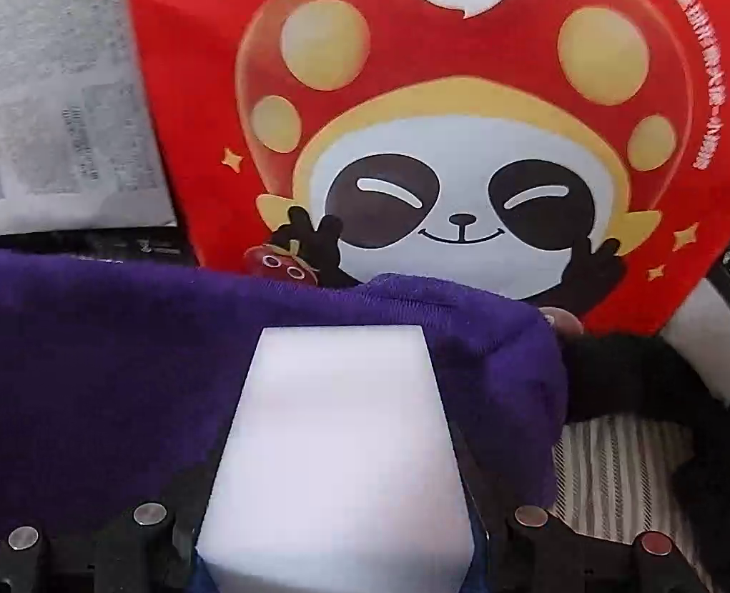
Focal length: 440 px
Input: Please estimate how far the spot at <71, 459> lies from the spot at <143, 397>.
A: 0.075m B: 0.043m
Output: B: 0.043m
Input: what is distance of the spot at <327, 152> to the camera
A: 0.279m B: 0.137m
Output: B: 0.137m
Input: Please determine whether the spot at <554, 23> is closer to the camera than the spot at <143, 397>.
A: No B: Yes
Output: B: Yes
Input: Q: distance between the spot at <554, 23> and the spot at <274, 345>?
A: 0.229m B: 0.447m C: 0.060m D: 0.118m
Output: D: 0.118m
Input: What is the depth value of the spot at <71, 459>?
A: 0.067m B: 0.144m C: 0.212m D: 0.098m
Output: B: 0.144m
Input: Is the spot at <274, 345> at a shallower depth than the spot at <216, 121>?
A: No B: Yes
Output: B: Yes
